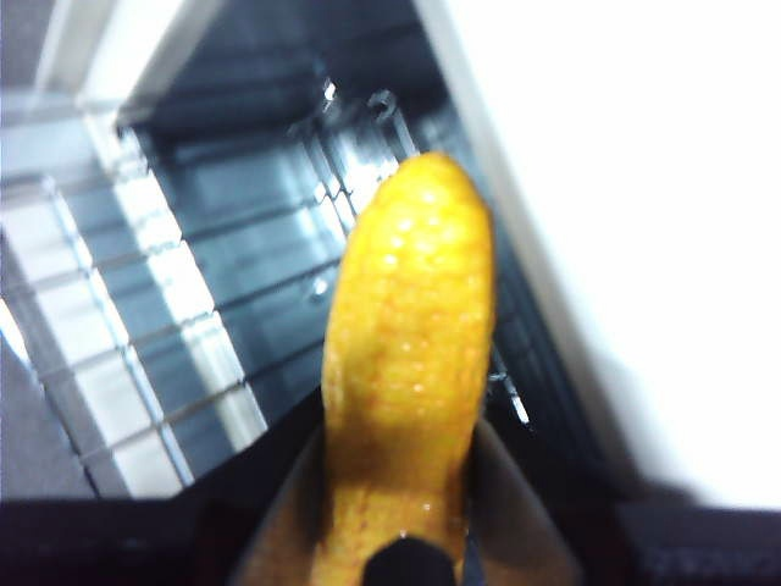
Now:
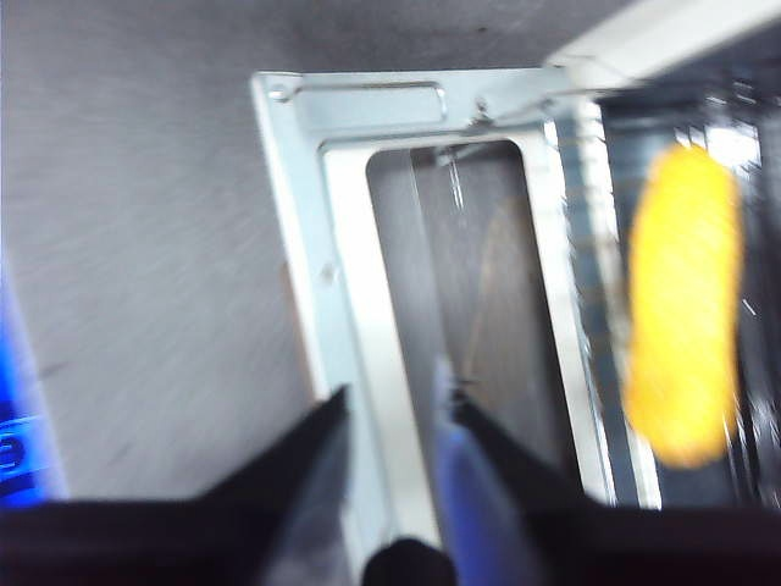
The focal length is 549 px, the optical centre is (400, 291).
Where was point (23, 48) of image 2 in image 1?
out of view
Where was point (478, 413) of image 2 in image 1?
on the gripper
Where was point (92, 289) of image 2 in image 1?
out of view
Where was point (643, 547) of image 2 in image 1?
on the gripper
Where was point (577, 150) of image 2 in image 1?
[116, 202]
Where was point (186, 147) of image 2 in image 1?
out of view
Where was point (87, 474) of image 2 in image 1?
out of view
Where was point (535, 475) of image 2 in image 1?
on the gripper
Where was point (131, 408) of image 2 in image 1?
out of view
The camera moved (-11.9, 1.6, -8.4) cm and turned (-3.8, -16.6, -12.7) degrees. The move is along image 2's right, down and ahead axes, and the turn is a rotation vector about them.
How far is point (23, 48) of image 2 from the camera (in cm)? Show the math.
In image 1: out of view, so can't triangulate
Depth by eye ≈ 21.3 cm
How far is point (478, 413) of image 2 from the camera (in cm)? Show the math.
In image 1: it moves with the camera, so can't triangulate
Depth by eye ≈ 11.3 cm
